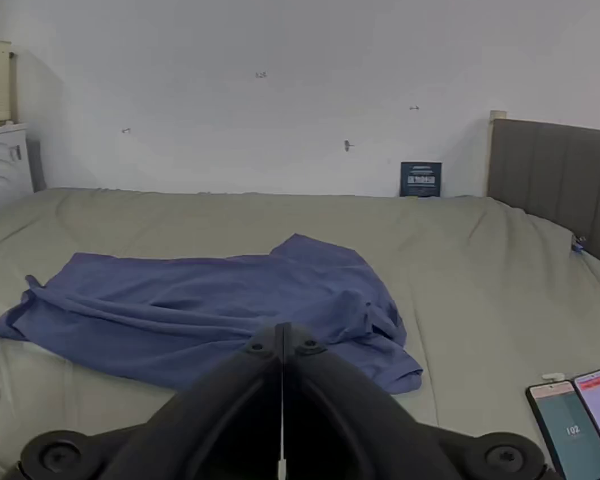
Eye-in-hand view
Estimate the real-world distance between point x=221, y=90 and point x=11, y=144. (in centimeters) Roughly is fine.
~111 centimetres.
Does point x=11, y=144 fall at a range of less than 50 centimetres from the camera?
No.
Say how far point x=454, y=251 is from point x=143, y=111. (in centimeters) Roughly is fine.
~132 centimetres.
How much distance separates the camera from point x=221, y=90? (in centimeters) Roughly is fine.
~118 centimetres.
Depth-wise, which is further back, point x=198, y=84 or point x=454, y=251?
Point x=198, y=84.
